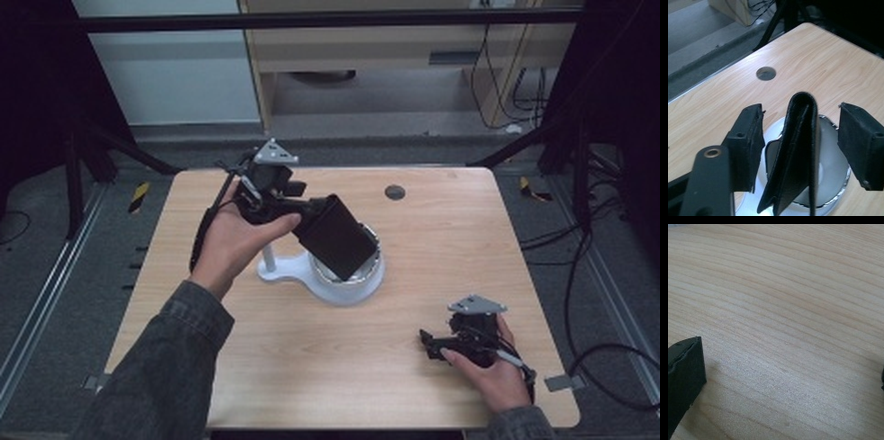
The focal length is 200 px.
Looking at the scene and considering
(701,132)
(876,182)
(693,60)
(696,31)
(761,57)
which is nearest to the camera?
(876,182)

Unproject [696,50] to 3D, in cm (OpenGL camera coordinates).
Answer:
(-58.1, 41.7, -144.0)

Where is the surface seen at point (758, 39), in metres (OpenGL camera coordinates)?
(-0.140, 0.553, -1.575)

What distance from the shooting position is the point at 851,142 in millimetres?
89

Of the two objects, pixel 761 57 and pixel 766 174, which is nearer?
pixel 766 174

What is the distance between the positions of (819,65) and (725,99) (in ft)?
0.809

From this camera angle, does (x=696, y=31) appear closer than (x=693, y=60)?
No

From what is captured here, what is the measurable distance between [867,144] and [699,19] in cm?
190.9

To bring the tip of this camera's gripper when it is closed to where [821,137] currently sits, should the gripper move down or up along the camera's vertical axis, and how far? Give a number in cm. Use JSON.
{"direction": "down", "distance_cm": 4.0}

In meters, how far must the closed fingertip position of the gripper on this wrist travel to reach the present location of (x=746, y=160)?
0.047

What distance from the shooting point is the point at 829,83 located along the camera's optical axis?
17.94 inches

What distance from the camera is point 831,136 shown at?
300 mm

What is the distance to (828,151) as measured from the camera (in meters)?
0.317

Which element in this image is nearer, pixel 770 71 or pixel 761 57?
pixel 770 71

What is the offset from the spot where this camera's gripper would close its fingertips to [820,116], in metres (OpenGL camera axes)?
(0.052, -0.005, -0.169)

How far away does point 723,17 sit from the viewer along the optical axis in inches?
66.60

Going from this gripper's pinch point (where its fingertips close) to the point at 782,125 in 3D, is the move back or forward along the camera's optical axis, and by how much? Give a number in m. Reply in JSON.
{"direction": "forward", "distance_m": 0.145}

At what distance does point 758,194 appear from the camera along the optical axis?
1.009 feet

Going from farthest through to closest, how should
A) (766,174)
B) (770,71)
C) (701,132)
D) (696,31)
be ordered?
1. (696,31)
2. (770,71)
3. (701,132)
4. (766,174)

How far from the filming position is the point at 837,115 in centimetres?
40.3

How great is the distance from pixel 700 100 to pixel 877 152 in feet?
1.378

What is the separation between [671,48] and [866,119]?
5.466ft

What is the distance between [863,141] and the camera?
0.077 meters

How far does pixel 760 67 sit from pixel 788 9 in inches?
43.94

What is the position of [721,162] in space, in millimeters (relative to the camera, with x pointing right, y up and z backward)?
(-17, -18, -63)

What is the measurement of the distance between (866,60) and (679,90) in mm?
1146

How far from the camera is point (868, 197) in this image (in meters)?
0.309
